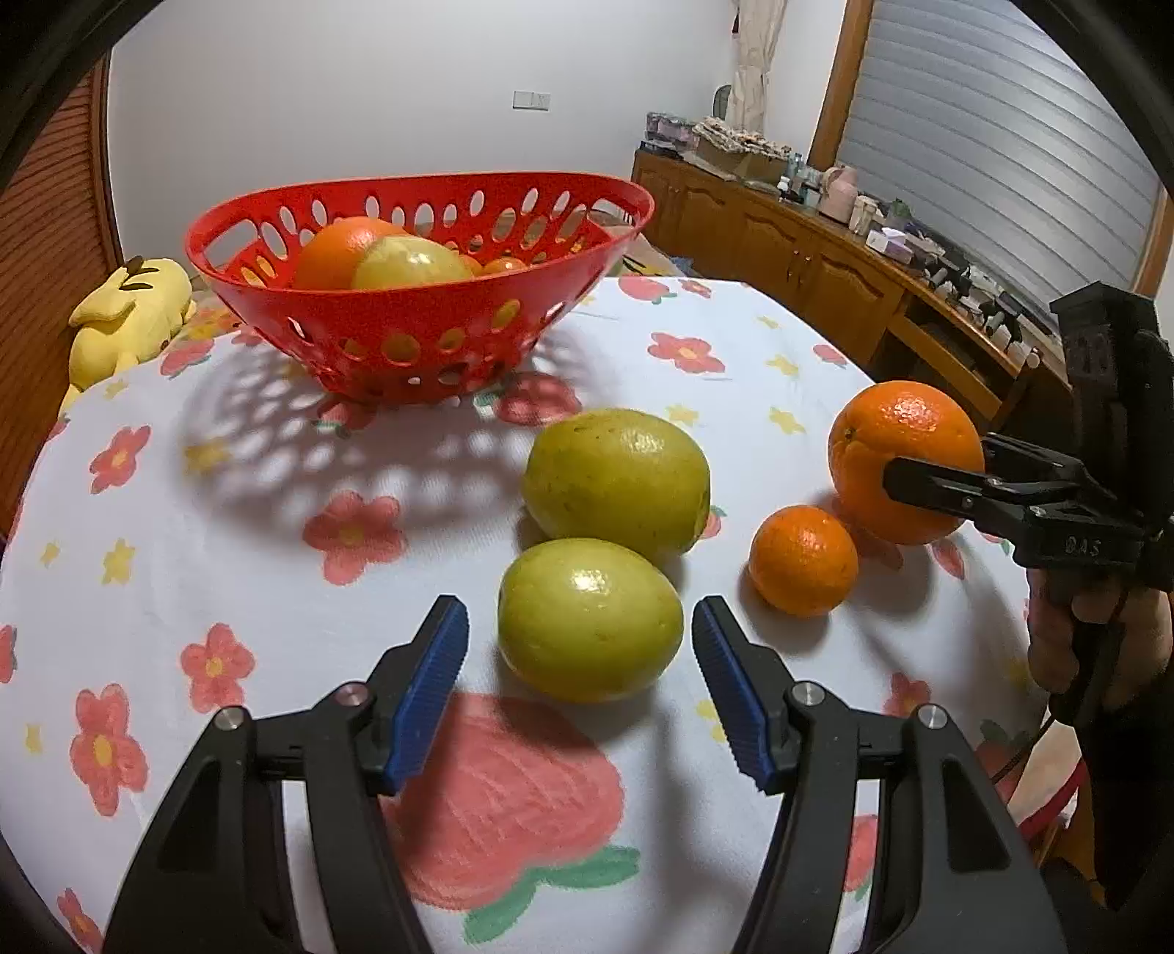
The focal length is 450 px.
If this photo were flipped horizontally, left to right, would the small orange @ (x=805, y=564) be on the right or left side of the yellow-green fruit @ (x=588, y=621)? left
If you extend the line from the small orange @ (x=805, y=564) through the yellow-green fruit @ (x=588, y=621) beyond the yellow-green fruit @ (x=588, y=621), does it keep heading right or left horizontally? left
